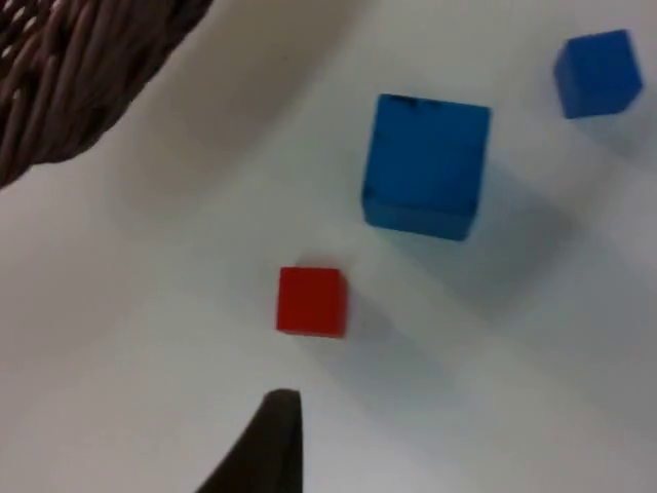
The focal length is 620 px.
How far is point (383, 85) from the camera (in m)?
0.33
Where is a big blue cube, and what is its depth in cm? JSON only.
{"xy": [426, 164], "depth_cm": 27.1}
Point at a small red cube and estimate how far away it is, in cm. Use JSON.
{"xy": [311, 300], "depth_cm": 28.4}
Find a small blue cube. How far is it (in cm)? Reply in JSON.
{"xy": [598, 73], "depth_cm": 29.3}
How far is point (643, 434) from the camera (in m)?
0.28
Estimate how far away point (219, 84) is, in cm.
34.4
